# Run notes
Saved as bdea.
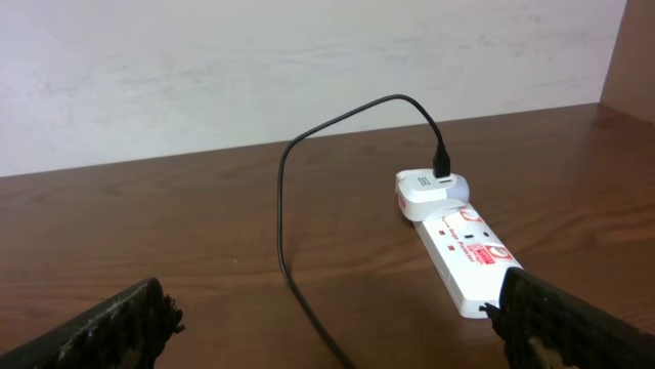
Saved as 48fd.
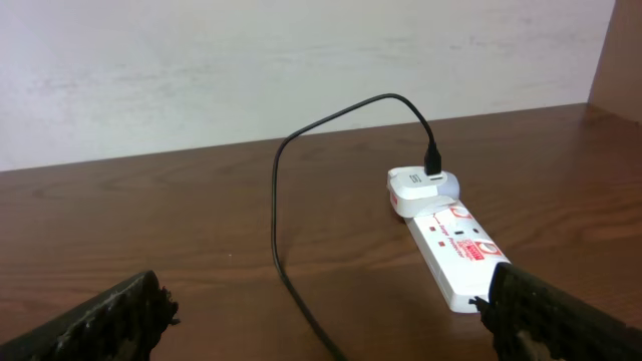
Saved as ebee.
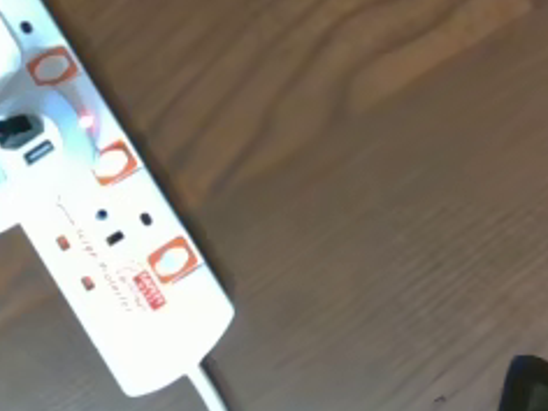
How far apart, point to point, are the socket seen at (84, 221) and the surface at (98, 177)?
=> around 0.022 m
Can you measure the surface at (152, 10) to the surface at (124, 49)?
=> around 0.025 m
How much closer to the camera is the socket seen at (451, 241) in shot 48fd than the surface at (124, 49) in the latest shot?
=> 0.070 m
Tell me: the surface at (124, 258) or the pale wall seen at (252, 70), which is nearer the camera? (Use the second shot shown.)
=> the surface at (124, 258)
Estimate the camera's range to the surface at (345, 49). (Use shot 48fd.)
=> around 0.547 m
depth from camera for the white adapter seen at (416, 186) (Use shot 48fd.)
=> around 0.337 m
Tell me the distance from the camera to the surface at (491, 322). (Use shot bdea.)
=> around 0.260 m
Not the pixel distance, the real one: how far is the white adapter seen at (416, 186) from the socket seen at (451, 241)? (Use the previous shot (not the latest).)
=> around 0.064 m
